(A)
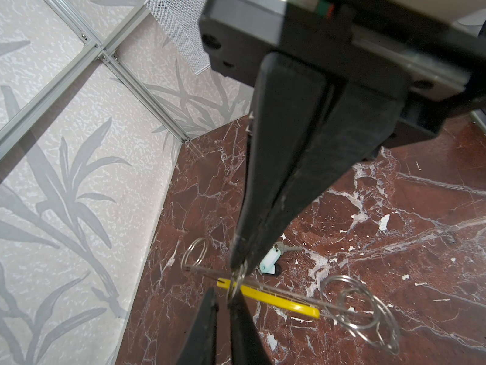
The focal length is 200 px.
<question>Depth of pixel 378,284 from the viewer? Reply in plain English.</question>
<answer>It's 0.302 m away.</answer>
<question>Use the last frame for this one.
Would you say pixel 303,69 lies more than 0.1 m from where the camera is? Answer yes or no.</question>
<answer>no</answer>
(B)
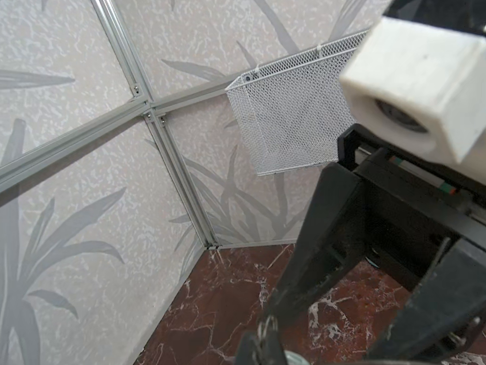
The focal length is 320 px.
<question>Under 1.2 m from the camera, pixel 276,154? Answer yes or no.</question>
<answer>yes</answer>
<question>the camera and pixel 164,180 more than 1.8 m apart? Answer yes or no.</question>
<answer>no</answer>
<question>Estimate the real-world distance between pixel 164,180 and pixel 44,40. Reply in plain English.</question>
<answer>0.371 m or so.</answer>
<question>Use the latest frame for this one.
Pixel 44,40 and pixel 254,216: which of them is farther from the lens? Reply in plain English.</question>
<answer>pixel 254,216</answer>
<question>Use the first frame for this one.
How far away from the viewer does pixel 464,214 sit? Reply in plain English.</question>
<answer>The camera is 0.300 m from pixel 464,214.</answer>
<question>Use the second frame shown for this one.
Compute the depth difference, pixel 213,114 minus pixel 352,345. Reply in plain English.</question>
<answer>Pixel 213,114 sits 0.265 m further back.</answer>
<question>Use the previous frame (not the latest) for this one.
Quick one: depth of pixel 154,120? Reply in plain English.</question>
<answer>Its depth is about 0.748 m.</answer>
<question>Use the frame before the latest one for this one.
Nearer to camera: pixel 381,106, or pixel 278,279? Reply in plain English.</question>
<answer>That would be pixel 381,106.</answer>
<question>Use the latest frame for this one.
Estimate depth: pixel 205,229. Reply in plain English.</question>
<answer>Approximately 0.907 m.</answer>
